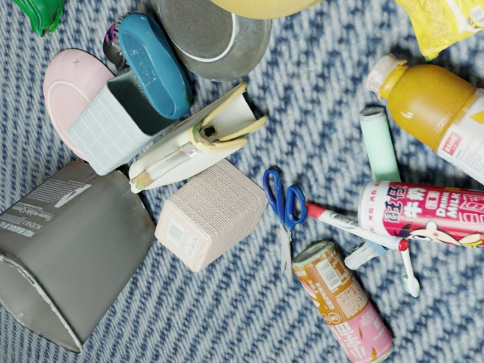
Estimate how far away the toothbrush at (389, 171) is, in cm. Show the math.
Edge pixels: (370, 106), (411, 293)
Actual span across the view ≈ 20.1 cm
Span in the image = √((411 − 370)² + (293 − 106)²) = 191 px
Focal length ≈ 690 px
Depth = focal length × actual span ÷ span in the image = 690 × 20.1 ÷ 191 = 72.6 cm
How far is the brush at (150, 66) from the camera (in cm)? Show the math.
Edge pixels: (127, 15), (183, 116)
Actual span across the view ≈ 13.9 cm
Span in the image = √((183 − 127)² + (116 − 15)²) = 115 px
Depth = focal length × actual span ÷ span in the image = 690 × 13.9 ÷ 115 = 83.4 cm
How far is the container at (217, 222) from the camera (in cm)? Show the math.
Edge pixels: (168, 250), (252, 180)
Actual span across the view ≈ 13.8 cm
Span in the image = √((252 − 168)² + (250 − 180)²) = 109 px
Depth = focal length × actual span ÷ span in the image = 690 × 13.8 ÷ 109 = 87.4 cm
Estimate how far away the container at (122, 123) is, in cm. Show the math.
Edge pixels: (82, 154), (146, 98)
Actual span across the view ≈ 11.2 cm
Span in the image = √((146 − 82)² + (154 − 98)²) = 85 px
Depth = focal length × actual span ÷ span in the image = 690 × 11.2 ÷ 85 = 90.9 cm
